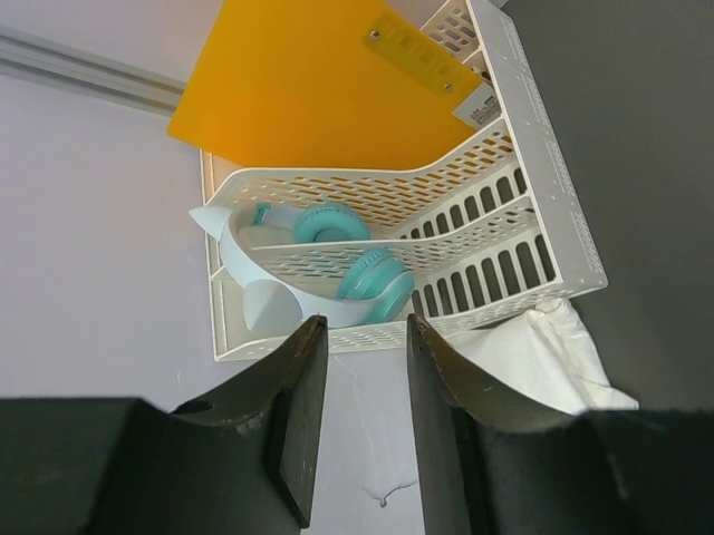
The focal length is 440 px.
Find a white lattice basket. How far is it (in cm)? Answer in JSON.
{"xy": [486, 225], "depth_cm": 43.1}
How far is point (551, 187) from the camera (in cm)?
39.9
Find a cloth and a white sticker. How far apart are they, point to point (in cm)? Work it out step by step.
Cloth: at (541, 351), depth: about 40.5 cm
White sticker: at (480, 108), depth: about 42.8 cm
Offset across the image: about 24.1 cm
Depth offset = 42.8 - 40.5 = 2.3 cm
Total distance = sqrt(offset across the image^2 + depth offset^2) = sqrt(24.1^2 + 2.3^2) = 24.2 cm
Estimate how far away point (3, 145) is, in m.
0.38
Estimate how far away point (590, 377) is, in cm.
39.8
